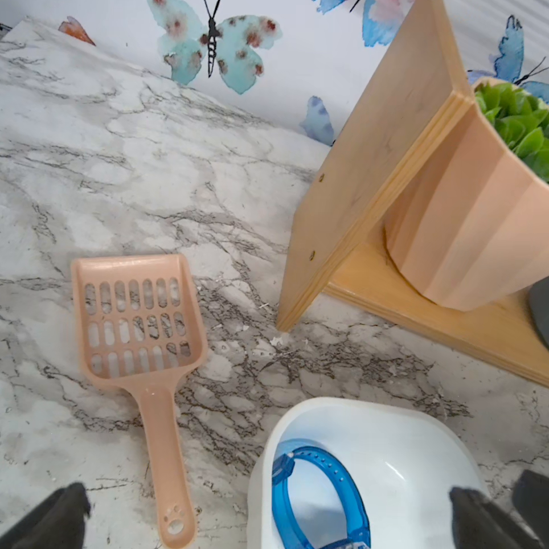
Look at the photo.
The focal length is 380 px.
Operator: distance camera the peach slotted scoop seen at (138, 319)
Robot: 304 mm.
Operator: Figure out whether the peach slotted scoop seen at (138, 319) lies left or right of the hand.
Robot: Left.
